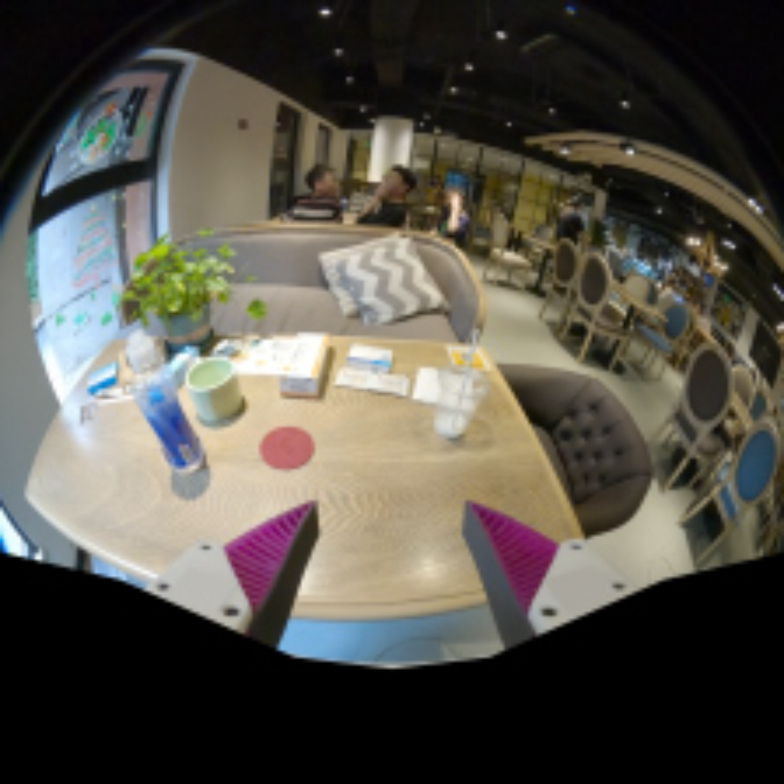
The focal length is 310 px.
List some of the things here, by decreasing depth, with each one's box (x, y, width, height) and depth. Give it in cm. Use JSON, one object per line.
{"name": "gray sofa", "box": [182, 224, 304, 119], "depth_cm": 142.9}
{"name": "gray chevron pillow", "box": [340, 238, 108, 88], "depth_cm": 130.9}
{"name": "dark tufted armchair", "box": [497, 364, 154, 172], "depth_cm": 82.9}
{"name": "book", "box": [346, 343, 46, 31], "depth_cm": 66.6}
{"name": "book", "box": [336, 368, 74, 28], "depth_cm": 63.7}
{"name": "green potted plant", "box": [122, 234, 144, 112], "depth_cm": 51.6}
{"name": "clear drinking glass", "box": [434, 368, 56, 70], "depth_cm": 49.1}
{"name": "red round coaster", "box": [259, 427, 56, 42], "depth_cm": 47.6}
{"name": "light green cup", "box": [186, 357, 59, 67], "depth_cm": 44.7}
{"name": "blue plastic bottle", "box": [130, 336, 76, 136], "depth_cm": 29.7}

